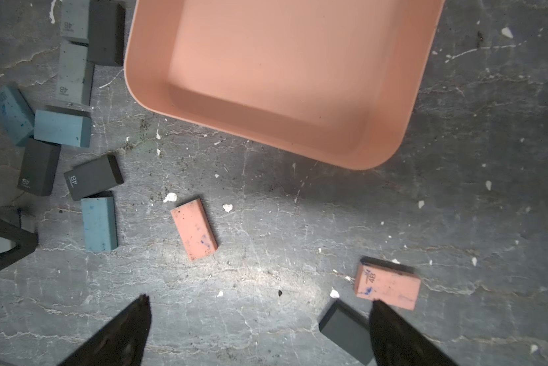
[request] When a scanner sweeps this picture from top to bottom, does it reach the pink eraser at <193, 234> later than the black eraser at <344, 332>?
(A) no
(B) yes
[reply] A
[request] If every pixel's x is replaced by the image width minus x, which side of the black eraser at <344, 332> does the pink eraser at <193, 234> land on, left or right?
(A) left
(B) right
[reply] B
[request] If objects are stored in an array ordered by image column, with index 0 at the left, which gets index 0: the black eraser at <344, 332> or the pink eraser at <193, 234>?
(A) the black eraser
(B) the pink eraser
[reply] B
